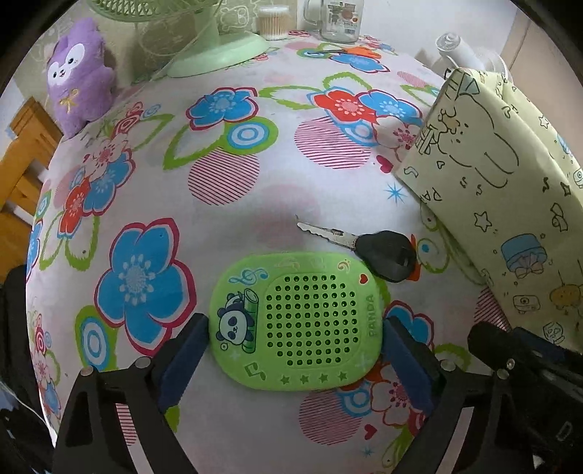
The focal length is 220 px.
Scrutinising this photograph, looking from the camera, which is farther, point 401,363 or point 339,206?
point 339,206

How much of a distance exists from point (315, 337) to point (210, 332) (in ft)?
0.179

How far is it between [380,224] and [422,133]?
69mm

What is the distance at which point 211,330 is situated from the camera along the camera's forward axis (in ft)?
0.352

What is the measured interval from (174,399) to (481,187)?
175 millimetres

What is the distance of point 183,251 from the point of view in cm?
13.0

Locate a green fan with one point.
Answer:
(218, 47)

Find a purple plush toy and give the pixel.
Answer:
(80, 76)

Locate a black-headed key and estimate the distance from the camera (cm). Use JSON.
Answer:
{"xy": [368, 248], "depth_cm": 12.7}

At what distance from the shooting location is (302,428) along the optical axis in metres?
0.096

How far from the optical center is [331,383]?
3.87 inches

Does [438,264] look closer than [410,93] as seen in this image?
Yes

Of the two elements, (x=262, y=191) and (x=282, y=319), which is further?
(x=262, y=191)

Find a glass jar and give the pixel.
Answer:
(338, 18)

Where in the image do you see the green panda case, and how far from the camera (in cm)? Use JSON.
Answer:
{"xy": [297, 321], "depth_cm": 10.9}

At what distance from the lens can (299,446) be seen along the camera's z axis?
0.092m

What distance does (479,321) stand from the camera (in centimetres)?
11.3

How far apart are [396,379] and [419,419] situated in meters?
0.037

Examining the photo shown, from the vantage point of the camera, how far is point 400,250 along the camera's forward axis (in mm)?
125

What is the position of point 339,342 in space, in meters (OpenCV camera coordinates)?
(0.023, 0.044, 0.105)

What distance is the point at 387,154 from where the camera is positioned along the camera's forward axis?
15.8 cm

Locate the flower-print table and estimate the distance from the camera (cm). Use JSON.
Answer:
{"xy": [153, 190], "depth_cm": 14.8}

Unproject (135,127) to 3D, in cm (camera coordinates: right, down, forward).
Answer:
(-18.8, -15.1, 18.3)
